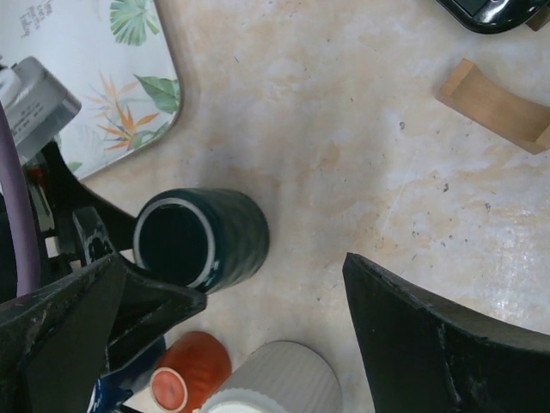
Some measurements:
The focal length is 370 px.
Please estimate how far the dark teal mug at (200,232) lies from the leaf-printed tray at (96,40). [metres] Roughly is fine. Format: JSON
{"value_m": 0.27}
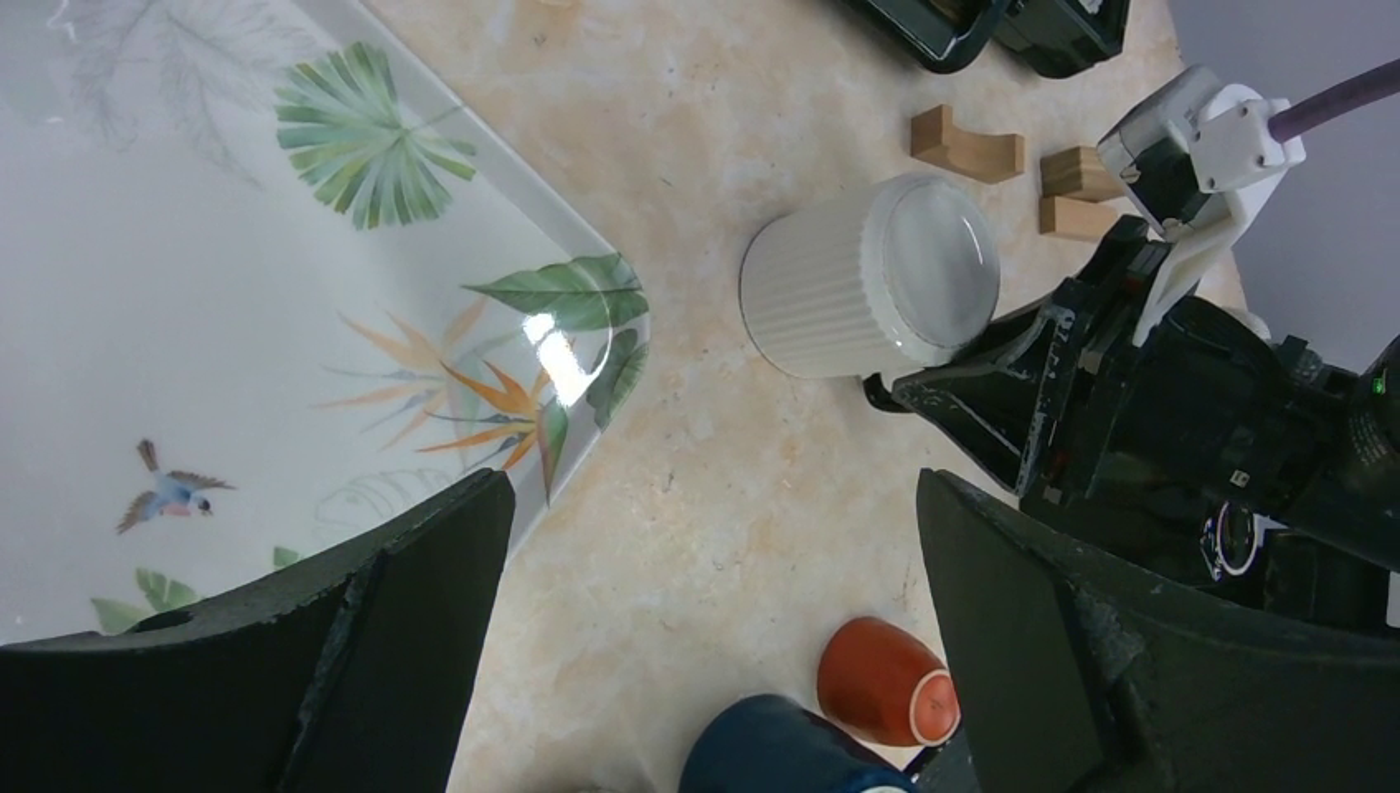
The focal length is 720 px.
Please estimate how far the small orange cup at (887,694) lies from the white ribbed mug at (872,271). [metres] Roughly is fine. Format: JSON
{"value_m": 0.21}
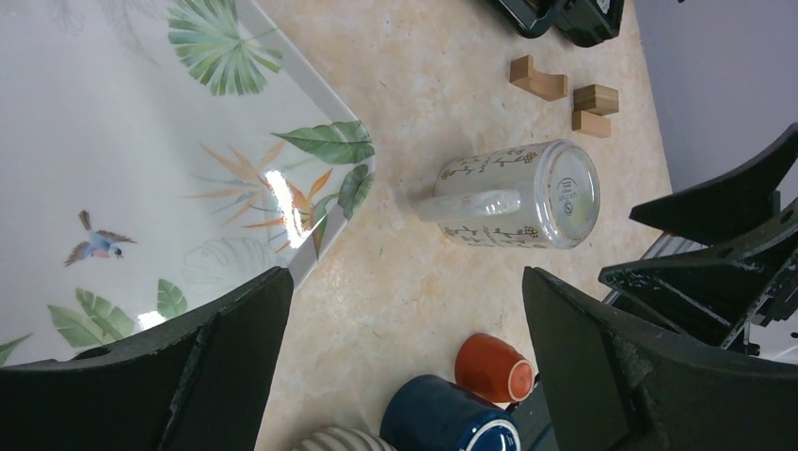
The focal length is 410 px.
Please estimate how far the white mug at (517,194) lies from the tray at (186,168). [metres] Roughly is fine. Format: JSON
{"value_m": 0.22}
